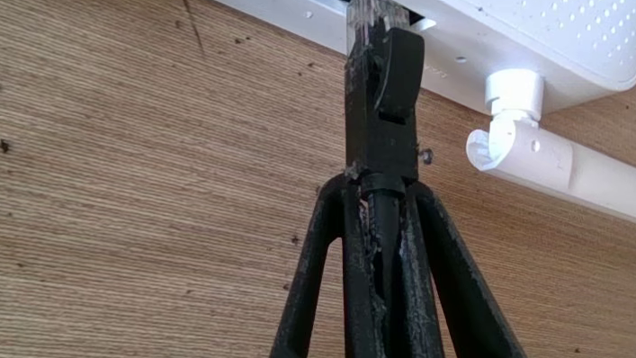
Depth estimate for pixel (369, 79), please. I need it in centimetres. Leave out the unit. 11.3
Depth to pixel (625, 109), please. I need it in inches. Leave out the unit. 8.6
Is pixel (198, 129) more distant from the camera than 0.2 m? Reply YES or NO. NO
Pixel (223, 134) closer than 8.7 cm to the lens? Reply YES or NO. NO
